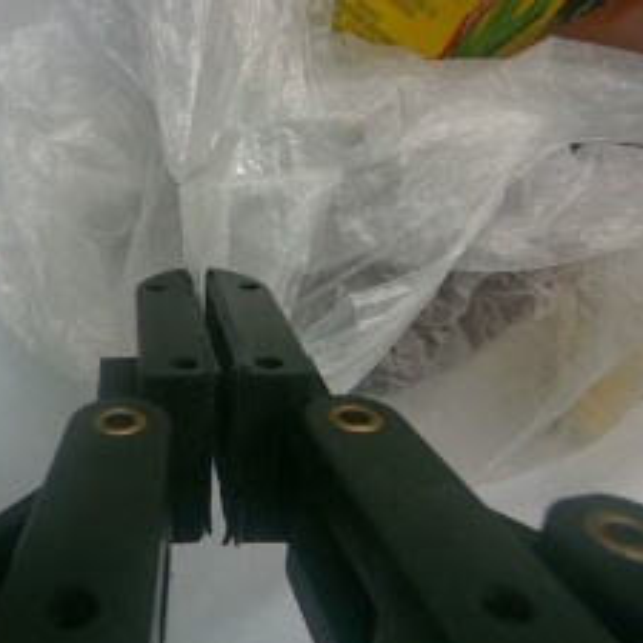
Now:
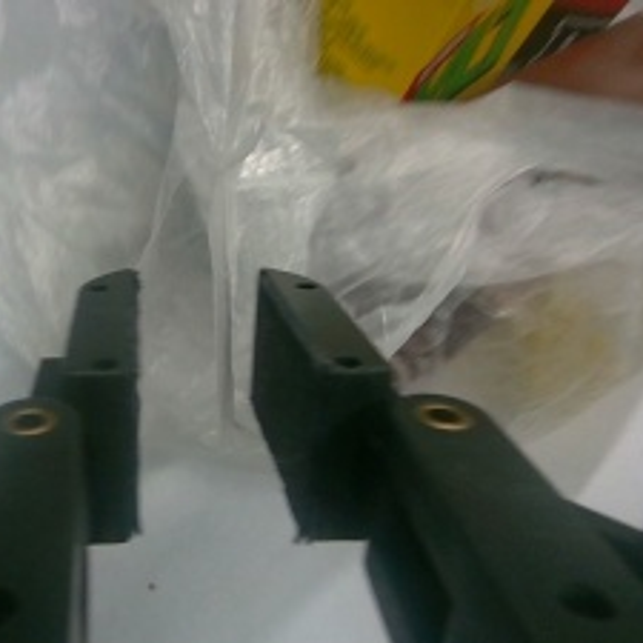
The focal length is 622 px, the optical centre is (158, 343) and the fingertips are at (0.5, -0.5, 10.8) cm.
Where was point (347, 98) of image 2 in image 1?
[366, 58]
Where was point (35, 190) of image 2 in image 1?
[26, 147]
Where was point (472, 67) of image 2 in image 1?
[519, 15]
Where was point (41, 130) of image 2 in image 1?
[36, 83]
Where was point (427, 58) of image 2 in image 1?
[471, 4]
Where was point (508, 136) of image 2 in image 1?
[544, 99]
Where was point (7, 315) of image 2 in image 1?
[3, 284]
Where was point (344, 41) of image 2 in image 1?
out of view
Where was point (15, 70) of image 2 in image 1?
[11, 18]
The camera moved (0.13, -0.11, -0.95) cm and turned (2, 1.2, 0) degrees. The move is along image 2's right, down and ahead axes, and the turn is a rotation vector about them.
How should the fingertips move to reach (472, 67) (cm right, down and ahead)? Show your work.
In image 1: (519, 15)
Lens distortion: small
Corrected for the turn = (519, 15) rotated by (-2, -1.2, 0) degrees = (496, 46)
Disparity in x = 496 − 472 = 24 px
Pixels from centre = 496 − 158 = 338 px
Depth = (focal length × move right − pixels from centre × move ahead) / disparity = (622 × 0.13 − 338 × (-0.95)) / 24 = (80.86 − (-321.1)) / 24 = 401.96 / 24 = 16.7 cm
Right of the camera = (x − centre x) × depth / focal length = (472 − 158) × 16.7 / 622 = 8.4 cm
Down from the camera = (y − centre y) × depth / focal length = (67 − 343) × 16.7 / 622 = -7.4 cm
From the fingertips = (right, down, depth) − fingertips = (8.4, -7.4, 16.7) − (0.5, -0.5, 10.8) = (7.9, -6.9, 5.9) cm
Between the fingers? no
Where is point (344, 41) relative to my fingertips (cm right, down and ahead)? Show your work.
In image 1: out of view, so can't triangulate
Estimated depth ≈ 15.3 cm
Right of the camera = (x − centre x) × depth / focal length = (344 − 158) × 15.3 / 622 = 4.6 cm
Down from the camera = (y − centre y) × depth / focal length = (41 − 343) × 15.3 / 622 = -7.4 cm
From the fingertips = (right, down, depth) − fingertips = (4.6, -7.4, 15.3) − (0.5, -0.5, 10.8) = (4.1, -6.9, 4.5) cm
Between the fingers? no
